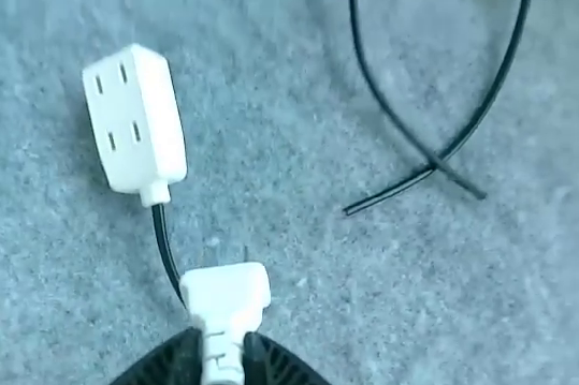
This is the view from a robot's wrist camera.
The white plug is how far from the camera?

13.1 cm

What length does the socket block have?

5.9 cm

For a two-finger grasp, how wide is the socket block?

3.4 cm

